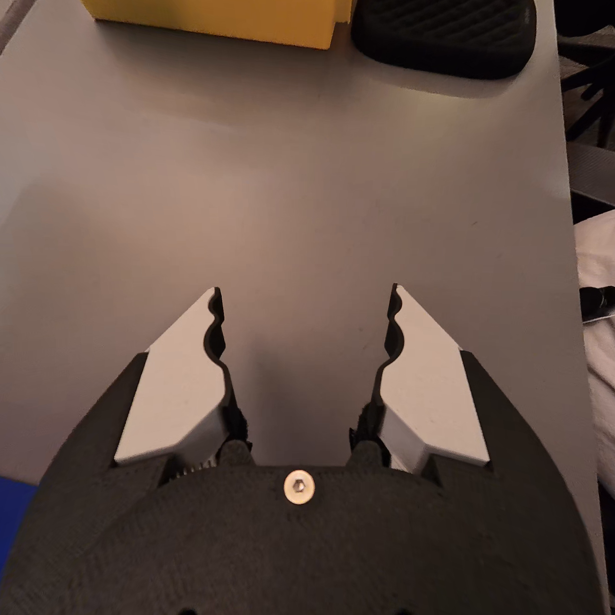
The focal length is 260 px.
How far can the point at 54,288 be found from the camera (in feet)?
0.675

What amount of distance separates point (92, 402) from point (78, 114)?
0.895ft

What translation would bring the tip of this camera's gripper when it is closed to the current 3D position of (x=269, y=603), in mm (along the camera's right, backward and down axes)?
(-5, 115, 58)

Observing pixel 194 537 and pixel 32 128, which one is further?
pixel 32 128

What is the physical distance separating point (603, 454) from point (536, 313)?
15.7cm

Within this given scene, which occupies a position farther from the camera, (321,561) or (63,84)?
(63,84)

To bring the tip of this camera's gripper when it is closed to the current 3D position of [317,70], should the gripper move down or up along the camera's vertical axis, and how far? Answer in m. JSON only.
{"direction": "up", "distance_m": 0.231}

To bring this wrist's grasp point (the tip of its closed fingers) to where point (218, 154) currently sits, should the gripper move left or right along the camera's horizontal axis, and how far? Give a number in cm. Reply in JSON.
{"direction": "left", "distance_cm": 8.2}

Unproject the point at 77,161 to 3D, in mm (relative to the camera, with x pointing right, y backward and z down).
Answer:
(-212, -237, -134)

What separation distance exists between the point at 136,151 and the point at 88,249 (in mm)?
103

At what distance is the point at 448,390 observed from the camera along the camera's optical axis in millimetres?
74

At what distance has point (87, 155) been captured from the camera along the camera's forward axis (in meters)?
0.239

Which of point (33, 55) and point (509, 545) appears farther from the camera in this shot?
point (33, 55)

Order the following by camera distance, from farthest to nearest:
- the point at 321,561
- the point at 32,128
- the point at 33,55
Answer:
the point at 33,55 → the point at 32,128 → the point at 321,561

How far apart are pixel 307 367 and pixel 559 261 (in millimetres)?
224

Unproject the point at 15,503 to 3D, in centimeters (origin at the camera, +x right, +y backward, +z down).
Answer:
(-18.6, -16.5, 12.5)

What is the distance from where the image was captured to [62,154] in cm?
23.9

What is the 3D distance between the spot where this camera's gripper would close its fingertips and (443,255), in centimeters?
13.2

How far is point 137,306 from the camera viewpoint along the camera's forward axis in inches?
7.96

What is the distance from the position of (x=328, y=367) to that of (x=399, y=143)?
217 mm

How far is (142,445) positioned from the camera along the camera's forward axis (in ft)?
0.201

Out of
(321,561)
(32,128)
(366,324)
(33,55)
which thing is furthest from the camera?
(33,55)

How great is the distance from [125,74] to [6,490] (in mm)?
371

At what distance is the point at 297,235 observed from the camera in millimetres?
219

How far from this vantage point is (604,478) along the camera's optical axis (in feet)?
0.792

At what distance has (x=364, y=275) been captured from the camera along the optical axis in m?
0.209

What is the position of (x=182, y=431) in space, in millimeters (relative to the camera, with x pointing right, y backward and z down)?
(-31, -64, 31)
